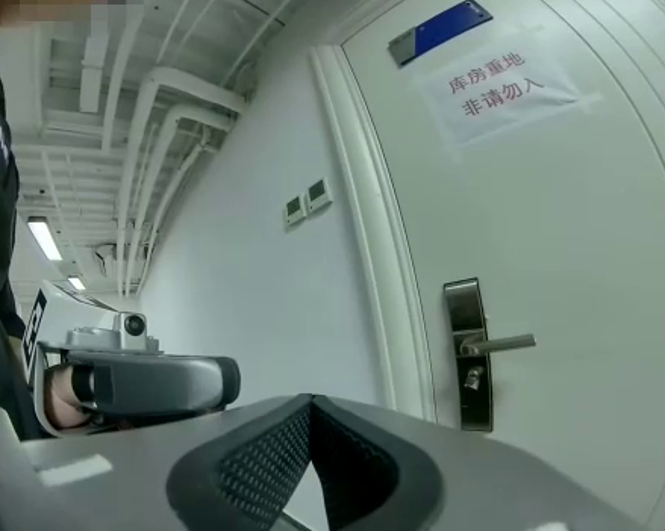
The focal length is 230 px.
From the camera, how far is the point at (x=158, y=372)? Measure in inches. Leave out the unit.
3.2
What's farther from the viewpoint: the point at (x=530, y=318) or the point at (x=490, y=188)?
point at (x=490, y=188)
Any idea how far the point at (x=490, y=188) is from the point at (x=158, y=372)? Measure in inches. Leave out the unit.
21.8
Nearer to camera: the point at (x=432, y=345), or the point at (x=499, y=250)?
point at (x=499, y=250)
Roughly how much farther back than the point at (x=181, y=127) is the point at (x=118, y=217)? Measure in inches. Leave out the unit.
17.8
how far apart the point at (x=432, y=345) and the point at (x=118, y=217)
Measure in inches. Leave out the unit.
96.3
Estimate how far the point at (x=499, y=250) lies from the point at (x=181, y=127) in the physical scene. Measure in inches. Leave out the unit.
63.5
